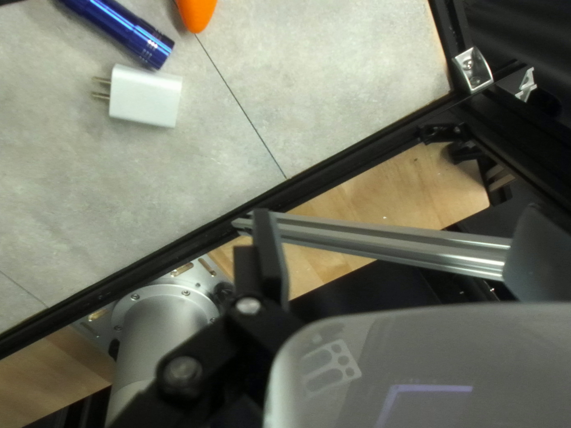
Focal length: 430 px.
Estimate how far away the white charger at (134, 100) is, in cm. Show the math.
Physical size ≈ 3.9 cm
Endpoints: (131, 120), (140, 69)
Apparent size = √((140 − 131)² + (120 − 69)²) = 52 px
Depth = focal length × physical size ÷ apparent size = 430 × 3.9 ÷ 52 = 32.2 cm
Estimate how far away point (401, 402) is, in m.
0.07
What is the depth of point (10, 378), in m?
0.54
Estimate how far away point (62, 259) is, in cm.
44.0
